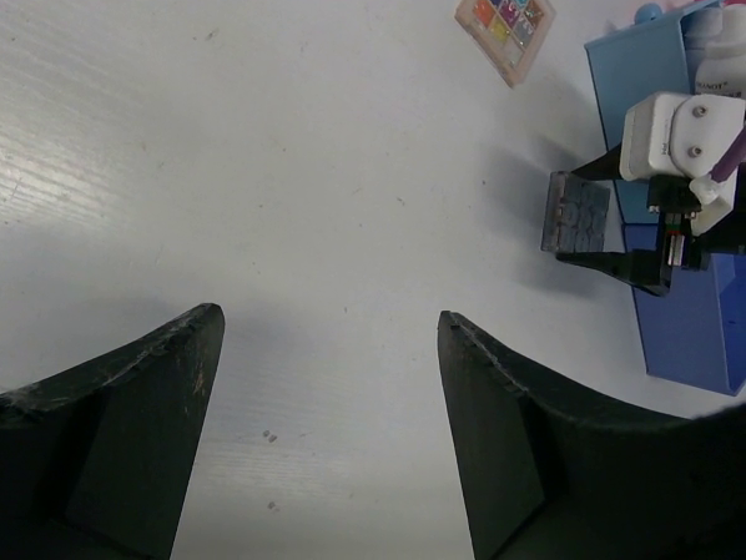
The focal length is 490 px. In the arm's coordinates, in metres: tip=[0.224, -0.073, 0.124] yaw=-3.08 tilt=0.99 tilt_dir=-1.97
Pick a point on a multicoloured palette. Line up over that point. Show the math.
Multicoloured palette: at (505, 11)
Going straight down, the gripper lands at: (205, 290)
Gap right in the picture ≈ 0.212 m
Gap up in the picture ≈ 0.191 m
Picture right, in the arm's axes = (cos(yaw), sin(yaw)) = (cos(-3.08), sin(-3.08)) = (-0.998, -0.062)
Picture up, in the arm's axes = (-sin(yaw), cos(yaw)) = (0.062, -0.998)
Move = gap right · picture right + gap up · picture up = 0.212 · (-0.998, -0.062) + 0.191 · (0.062, -0.998) = (-0.200, -0.204) m
New position = tip + move = (0.224, -0.073) + (-0.200, -0.204) = (0.024, -0.277) m
Length of the move = √((-0.200)² + (-0.204)²) = 0.286 m
Already lined up (within 0.02 m)? 0.286 ≥ 0.02, so no
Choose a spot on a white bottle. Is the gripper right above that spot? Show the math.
White bottle: at (722, 70)
Going straight down, the gripper lands at: (205, 290)
Gap right in the picture ≈ 0.329 m
Gap up in the picture ≈ 0.147 m
Picture right, in the arm's axes = (cos(yaw), sin(yaw)) = (cos(-3.08), sin(-3.08)) = (-0.998, -0.062)
Picture up, in the arm's axes = (-sin(yaw), cos(yaw)) = (0.062, -0.998)
Move = gap right · picture right + gap up · picture up = 0.329 · (-0.998, -0.062) + 0.147 · (0.062, -0.998) = (-0.319, -0.167) m
New position = tip + move = (0.224, -0.073) + (-0.319, -0.167) = (-0.095, -0.240) m
Length of the move = √((-0.319)² + (-0.167)²) = 0.360 m
Lined up (within 0.02 m)? 0.360 ≥ 0.02, so no
